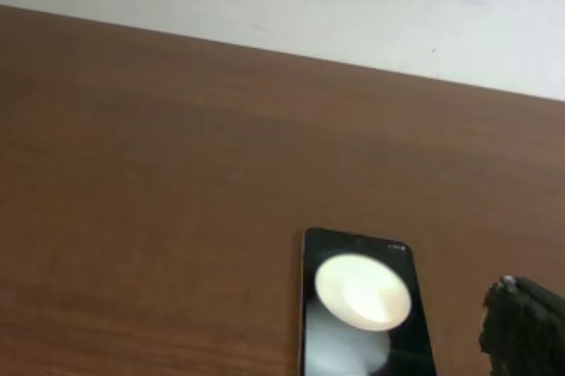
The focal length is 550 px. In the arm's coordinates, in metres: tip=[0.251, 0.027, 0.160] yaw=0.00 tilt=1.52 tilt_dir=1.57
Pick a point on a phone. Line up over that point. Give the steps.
Phone: pixel (366, 371)
Going straight down, the gripper lands: below the image
Error right in the image ≈ 0.082 m
Error up in the image ≈ 0.110 m
Image right, in the arm's axes = (cos(yaw), sin(yaw)) = (cos(0.00), sin(0.00)) = (1.000, 0.000)
Image up, in the arm's axes = (-sin(yaw), cos(yaw)) = (0.000, 1.000)
Move = error right * image right + error up * image up = 0.082 * (1.000, 0.000) + 0.110 * (0.000, 1.000) = (0.082, 0.110) m
Target = tip + move = (0.251, 0.027) + (0.082, 0.110) = (0.333, 0.137) m
Length of the move = sqrt(0.082^2 + 0.110^2) = 0.137 m
Lined up to begin with (within 0.02 m)? 0.137 >= 0.02, so no
